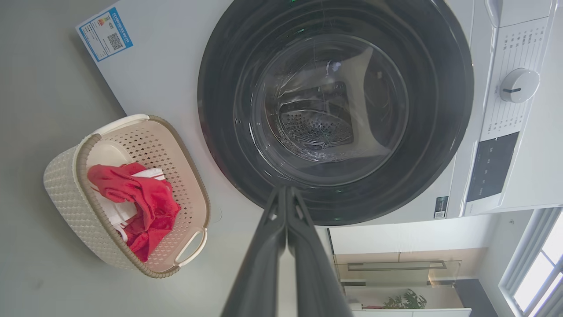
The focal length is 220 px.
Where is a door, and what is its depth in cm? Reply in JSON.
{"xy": [219, 109], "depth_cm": 38.4}
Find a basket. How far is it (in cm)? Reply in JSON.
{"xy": [66, 185], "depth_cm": 27.3}
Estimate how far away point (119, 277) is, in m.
0.418
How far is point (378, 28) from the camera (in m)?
0.318
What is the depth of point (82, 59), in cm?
40.7
